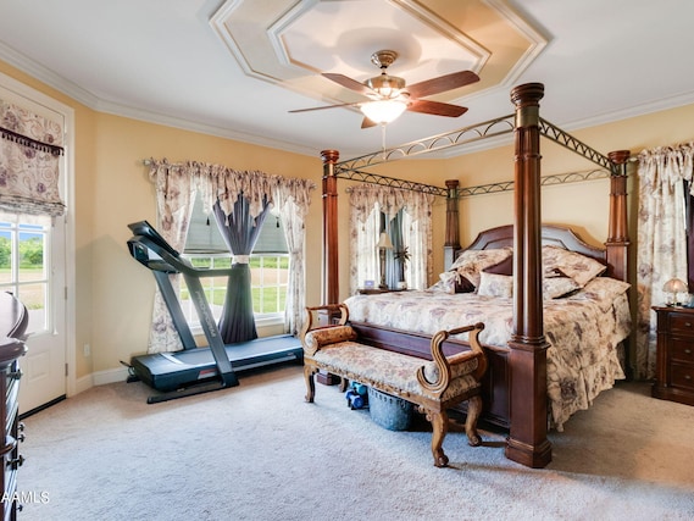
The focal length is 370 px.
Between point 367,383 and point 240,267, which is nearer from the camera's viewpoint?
point 367,383

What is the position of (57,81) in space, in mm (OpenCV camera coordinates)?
(-2438, -1510, 3045)

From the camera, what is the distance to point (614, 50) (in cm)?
280

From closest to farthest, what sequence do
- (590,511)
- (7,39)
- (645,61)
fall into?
(590,511), (7,39), (645,61)

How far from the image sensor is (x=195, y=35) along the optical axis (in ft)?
8.25

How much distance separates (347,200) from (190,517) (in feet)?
13.9

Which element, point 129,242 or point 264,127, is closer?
point 129,242

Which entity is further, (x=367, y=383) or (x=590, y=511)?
(x=367, y=383)

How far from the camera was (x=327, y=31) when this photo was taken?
2.43 metres

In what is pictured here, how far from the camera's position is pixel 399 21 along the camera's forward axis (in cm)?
233

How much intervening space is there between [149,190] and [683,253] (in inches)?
204

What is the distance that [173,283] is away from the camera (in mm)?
3886

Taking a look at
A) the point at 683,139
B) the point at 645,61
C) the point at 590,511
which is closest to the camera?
the point at 590,511

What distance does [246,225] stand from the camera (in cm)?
442

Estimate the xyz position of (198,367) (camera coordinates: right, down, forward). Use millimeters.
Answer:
(-1390, 998, 3420)

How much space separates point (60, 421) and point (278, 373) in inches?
74.9

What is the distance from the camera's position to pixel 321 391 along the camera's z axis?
3.50 meters

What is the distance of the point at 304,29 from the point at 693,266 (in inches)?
154

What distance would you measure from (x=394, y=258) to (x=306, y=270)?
4.39 ft

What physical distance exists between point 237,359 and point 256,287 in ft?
3.94

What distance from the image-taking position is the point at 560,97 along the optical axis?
11.9 ft

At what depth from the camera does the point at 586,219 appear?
427 cm

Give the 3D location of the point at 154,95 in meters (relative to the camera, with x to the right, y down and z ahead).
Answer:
(-1.81, -1.54, 3.43)
